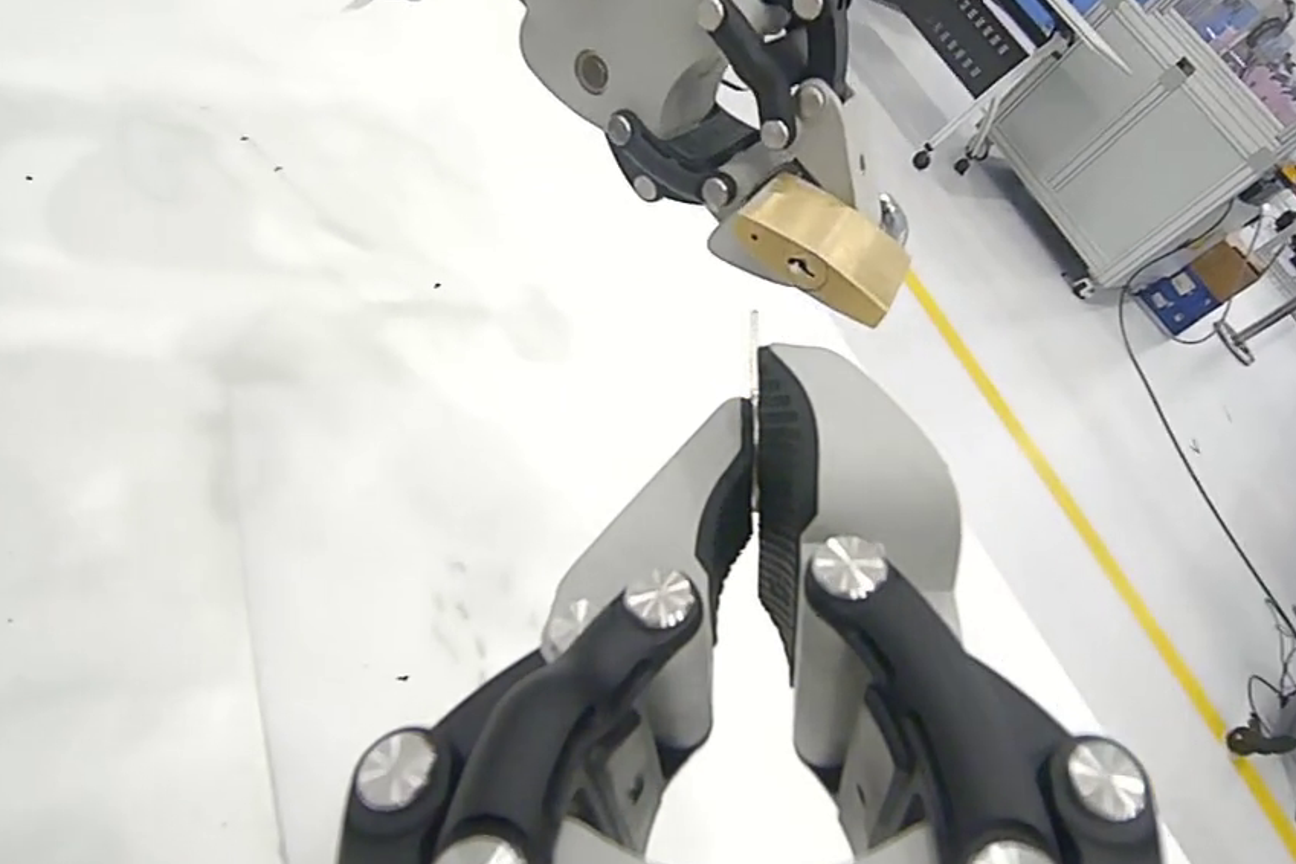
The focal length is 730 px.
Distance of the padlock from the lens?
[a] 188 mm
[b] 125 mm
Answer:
a
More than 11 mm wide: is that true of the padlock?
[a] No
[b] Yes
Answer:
b
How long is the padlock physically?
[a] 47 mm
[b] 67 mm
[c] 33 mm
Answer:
a
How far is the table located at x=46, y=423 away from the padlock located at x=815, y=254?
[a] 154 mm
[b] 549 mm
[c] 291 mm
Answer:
c
